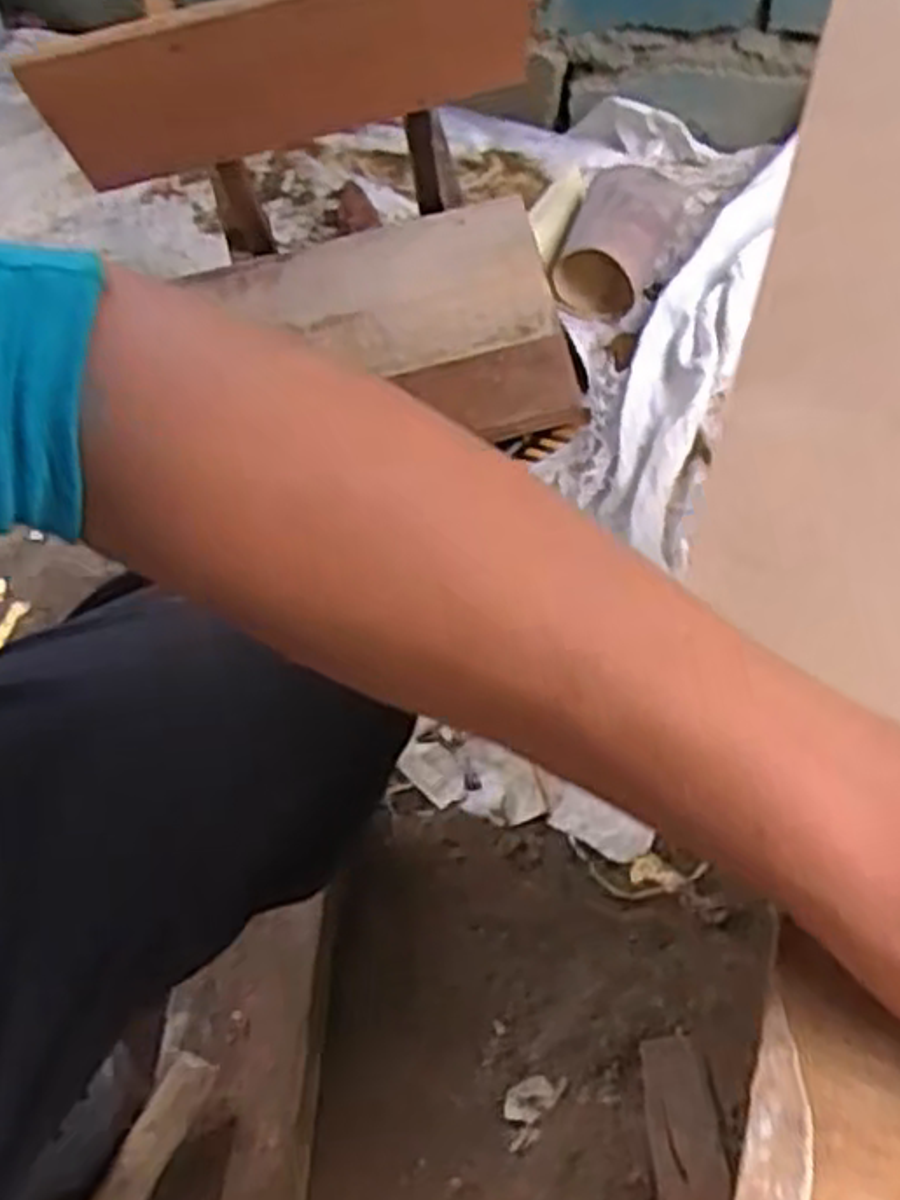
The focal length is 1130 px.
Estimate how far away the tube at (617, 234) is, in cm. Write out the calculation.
Opposite edges: (653, 170), (580, 318)
True span ≈ 17.7 cm
Span in pixels = √((653 − 580)² + (318 − 170)²) = 165 px
Depth = focal length × true span / span in pixels = 1130 × 17.7 / 165 = 121.2 cm
